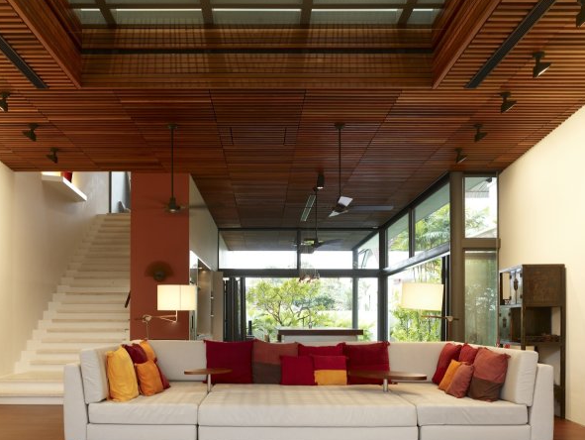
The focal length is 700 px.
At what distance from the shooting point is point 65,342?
10.1 m

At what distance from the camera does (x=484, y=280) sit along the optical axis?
9714 mm

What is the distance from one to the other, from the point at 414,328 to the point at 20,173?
6985mm

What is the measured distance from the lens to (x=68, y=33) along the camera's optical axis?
571cm

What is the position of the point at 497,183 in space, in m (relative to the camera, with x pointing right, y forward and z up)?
(2.80, 9.77, 0.49)

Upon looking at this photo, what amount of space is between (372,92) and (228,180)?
424 cm

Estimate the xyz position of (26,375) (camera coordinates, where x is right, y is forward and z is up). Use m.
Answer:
(-3.50, 9.09, -2.04)

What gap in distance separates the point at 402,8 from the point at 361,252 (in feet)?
31.8

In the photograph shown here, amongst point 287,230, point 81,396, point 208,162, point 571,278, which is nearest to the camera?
point 81,396

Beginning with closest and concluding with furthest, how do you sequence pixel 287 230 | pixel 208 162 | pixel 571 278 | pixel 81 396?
pixel 81 396 < pixel 571 278 < pixel 208 162 < pixel 287 230

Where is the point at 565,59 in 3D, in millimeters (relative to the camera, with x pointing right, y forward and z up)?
(2195, 5787, 1284)

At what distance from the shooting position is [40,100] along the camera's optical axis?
6.53 meters

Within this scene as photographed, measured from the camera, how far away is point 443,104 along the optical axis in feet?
22.1

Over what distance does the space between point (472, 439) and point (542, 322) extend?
2679 millimetres

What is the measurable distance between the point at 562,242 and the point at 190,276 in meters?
4.99

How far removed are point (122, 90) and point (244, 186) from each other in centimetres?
457

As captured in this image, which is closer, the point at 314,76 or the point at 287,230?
the point at 314,76

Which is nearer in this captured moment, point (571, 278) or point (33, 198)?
point (571, 278)

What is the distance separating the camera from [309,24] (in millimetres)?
5951

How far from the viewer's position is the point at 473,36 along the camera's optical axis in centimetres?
516

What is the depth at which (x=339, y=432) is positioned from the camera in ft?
18.4

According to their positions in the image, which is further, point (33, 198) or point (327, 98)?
point (33, 198)

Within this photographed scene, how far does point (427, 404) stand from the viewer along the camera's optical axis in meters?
5.73
